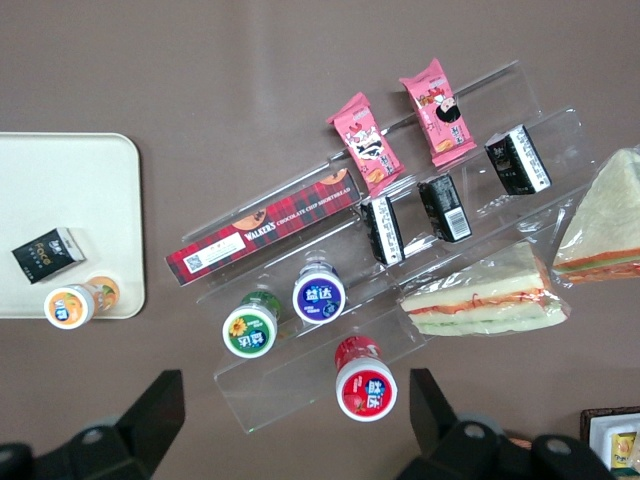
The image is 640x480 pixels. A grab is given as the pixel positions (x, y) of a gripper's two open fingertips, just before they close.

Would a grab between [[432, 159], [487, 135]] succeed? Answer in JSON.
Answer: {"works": false, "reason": "finger_hits_object"}

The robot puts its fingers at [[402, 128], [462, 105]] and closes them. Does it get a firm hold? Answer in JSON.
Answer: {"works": true}

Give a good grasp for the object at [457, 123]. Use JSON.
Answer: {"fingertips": [[404, 130], [462, 107]]}

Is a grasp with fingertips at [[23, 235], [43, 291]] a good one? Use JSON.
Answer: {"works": true}

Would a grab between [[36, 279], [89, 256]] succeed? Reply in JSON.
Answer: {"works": false, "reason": "blocked"}

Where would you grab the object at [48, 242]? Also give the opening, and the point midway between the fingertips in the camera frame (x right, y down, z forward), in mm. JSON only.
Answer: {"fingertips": [[40, 286], [44, 226]], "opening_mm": 87, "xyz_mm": [-406, 24, 550]}

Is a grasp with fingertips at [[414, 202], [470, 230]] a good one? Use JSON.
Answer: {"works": false, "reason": "blocked"}

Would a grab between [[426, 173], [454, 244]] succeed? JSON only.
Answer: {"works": false, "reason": "blocked"}

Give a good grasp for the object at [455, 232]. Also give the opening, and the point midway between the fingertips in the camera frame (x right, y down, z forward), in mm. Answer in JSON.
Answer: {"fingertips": [[415, 224], [467, 193]], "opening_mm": 70, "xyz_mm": [136, -36, 445]}

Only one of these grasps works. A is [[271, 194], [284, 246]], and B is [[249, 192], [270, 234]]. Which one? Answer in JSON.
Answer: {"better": "A", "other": "finger_hits_object"}

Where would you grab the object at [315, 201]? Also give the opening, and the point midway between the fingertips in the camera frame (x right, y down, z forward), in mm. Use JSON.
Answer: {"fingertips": [[271, 196], [301, 236]], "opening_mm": 61, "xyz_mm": [-47, -29, 476]}

